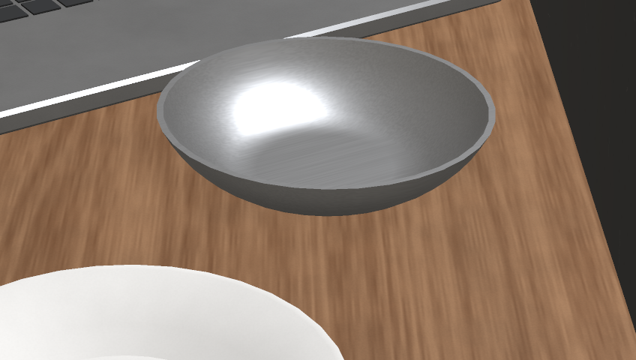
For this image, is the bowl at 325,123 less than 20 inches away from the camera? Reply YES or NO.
NO.
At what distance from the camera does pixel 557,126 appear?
33.1 inches.
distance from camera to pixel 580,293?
27.9 inches.
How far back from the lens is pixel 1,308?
26.1 inches.
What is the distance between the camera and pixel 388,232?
29.6 inches.
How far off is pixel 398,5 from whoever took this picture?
36.8 inches.
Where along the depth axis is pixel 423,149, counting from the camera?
31.6 inches.
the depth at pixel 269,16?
36.3 inches.
